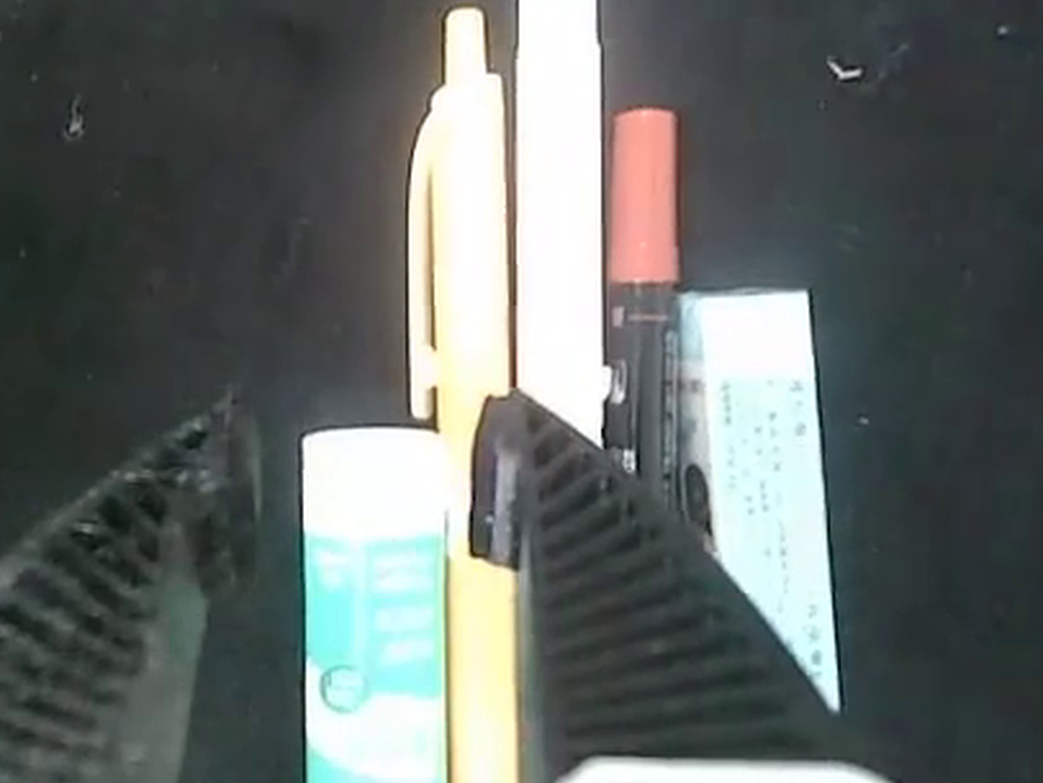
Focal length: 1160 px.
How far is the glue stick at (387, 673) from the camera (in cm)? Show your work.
Real size ≈ 1.9 cm
Endpoints: (304, 673), (443, 673)
Size in pixels = 443 - 304 = 139 px
Depth = focal length · real size / size in pixels = 1160 · 1.9 / 139 = 15.9 cm
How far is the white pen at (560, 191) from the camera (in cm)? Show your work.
Real size ≈ 1.3 cm
Endpoints: (515, 191), (602, 191)
Size in pixels = 602 - 515 = 87 px
Depth = focal length · real size / size in pixels = 1160 · 1.3 / 87 = 17.3 cm
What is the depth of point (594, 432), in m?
0.17
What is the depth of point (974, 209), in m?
0.19
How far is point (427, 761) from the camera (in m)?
0.16
